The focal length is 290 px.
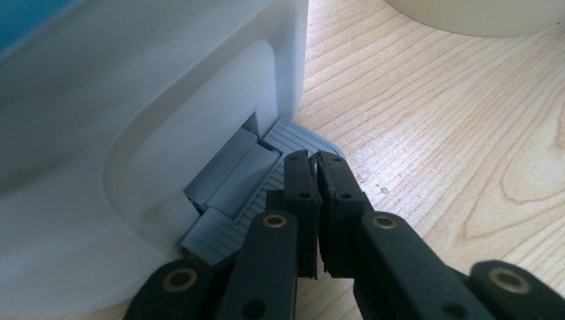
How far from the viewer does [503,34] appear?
17.4cm

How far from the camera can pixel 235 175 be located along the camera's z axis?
11.3 centimetres

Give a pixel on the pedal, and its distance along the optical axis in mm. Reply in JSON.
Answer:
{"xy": [257, 183], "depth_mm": 105}

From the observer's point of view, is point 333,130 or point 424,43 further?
point 424,43

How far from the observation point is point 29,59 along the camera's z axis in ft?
0.118

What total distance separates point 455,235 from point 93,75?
127 mm

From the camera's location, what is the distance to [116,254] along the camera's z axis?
0.246 feet

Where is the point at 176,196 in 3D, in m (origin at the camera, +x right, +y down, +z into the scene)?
(-0.034, 0.012, 0.092)

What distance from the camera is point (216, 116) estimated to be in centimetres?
8.9

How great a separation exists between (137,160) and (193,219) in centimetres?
4.5

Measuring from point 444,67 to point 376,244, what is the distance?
14.4cm

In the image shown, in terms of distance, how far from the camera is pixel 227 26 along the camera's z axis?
62 millimetres

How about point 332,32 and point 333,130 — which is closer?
point 333,130

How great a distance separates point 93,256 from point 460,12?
214mm

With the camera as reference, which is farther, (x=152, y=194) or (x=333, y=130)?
(x=333, y=130)

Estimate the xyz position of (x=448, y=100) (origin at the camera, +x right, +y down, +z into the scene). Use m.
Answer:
(0.087, -0.031, 0.151)

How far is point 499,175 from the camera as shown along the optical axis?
12.7 cm

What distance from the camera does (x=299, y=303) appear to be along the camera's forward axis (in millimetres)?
103
